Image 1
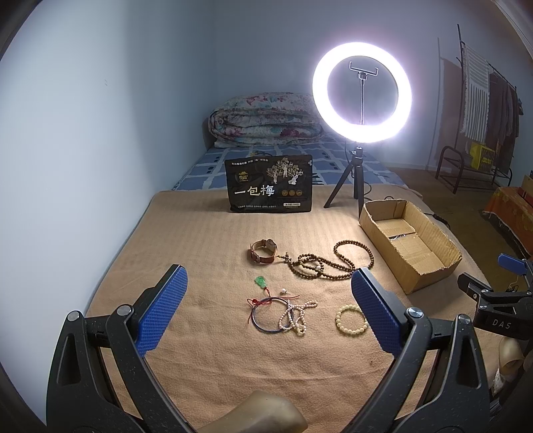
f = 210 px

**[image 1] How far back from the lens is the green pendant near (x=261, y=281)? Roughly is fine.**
38 centimeters

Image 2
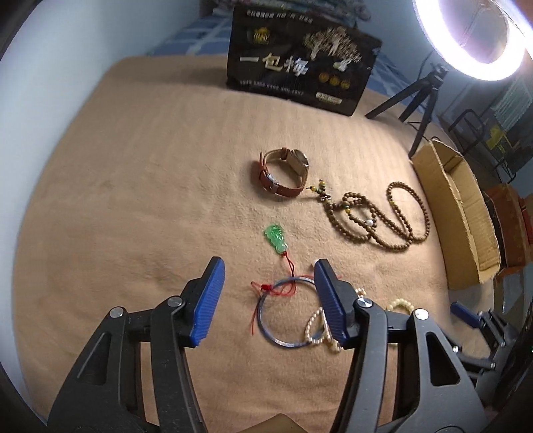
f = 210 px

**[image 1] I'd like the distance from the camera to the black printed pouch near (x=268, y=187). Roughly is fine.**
57 centimeters

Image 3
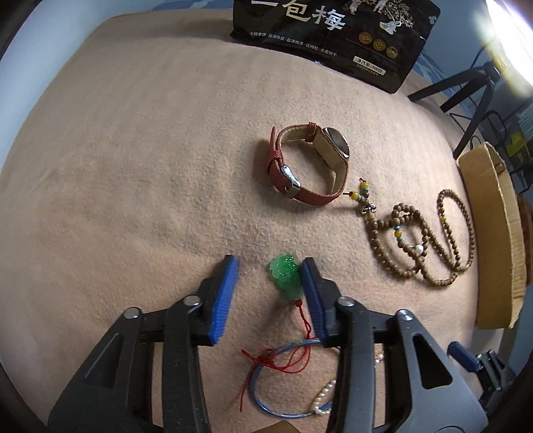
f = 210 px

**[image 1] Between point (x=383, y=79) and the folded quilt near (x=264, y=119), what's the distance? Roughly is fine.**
87 centimeters

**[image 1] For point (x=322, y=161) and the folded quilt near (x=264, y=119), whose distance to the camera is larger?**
the folded quilt near (x=264, y=119)

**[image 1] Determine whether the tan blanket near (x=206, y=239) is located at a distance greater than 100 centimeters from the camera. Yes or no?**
no

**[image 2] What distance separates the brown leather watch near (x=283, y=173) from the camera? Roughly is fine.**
24 centimeters

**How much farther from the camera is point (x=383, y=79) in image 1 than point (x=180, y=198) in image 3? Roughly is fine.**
24 centimeters

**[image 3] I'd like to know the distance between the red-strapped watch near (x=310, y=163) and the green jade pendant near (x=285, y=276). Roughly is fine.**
8 centimeters

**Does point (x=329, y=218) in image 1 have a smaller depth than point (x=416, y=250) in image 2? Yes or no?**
no

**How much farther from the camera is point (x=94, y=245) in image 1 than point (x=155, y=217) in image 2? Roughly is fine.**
17 centimeters

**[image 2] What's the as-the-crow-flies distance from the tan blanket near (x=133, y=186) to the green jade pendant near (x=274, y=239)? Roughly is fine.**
17 centimeters

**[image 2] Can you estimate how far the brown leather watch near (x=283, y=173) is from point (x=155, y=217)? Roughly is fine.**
15 centimeters

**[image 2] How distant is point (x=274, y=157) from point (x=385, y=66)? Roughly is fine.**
92 centimeters

